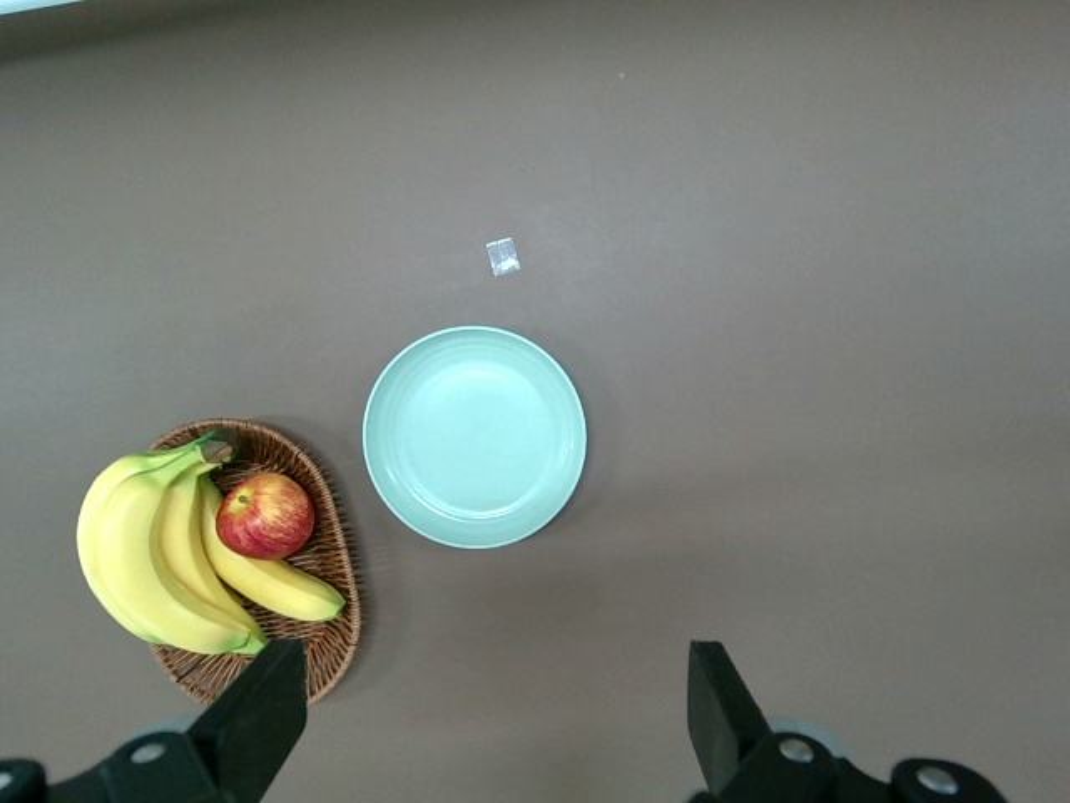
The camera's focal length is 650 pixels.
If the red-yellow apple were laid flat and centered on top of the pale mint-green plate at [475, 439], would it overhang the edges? no
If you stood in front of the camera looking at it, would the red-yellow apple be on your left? no
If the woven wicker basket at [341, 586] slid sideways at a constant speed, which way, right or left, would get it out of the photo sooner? left
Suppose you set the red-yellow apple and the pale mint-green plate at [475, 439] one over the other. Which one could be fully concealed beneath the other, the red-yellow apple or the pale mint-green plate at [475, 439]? the red-yellow apple
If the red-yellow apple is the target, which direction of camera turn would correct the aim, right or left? left
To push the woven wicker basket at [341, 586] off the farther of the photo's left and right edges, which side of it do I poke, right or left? left
